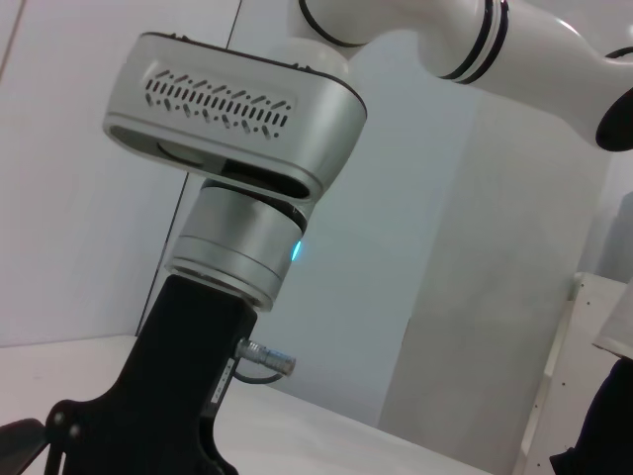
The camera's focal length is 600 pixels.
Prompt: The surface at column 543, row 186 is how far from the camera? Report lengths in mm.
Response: The camera is 1785 millimeters from the surface at column 543, row 186.

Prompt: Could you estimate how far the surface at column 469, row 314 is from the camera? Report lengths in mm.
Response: The surface at column 469, row 314 sits about 1784 millimeters away.

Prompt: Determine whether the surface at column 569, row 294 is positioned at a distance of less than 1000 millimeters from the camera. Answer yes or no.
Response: No.

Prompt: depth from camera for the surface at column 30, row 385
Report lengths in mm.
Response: Depth: 594 millimeters.

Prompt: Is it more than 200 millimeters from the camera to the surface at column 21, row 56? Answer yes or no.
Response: Yes.

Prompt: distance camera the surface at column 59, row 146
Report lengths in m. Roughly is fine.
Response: Maybe 0.67 meters.

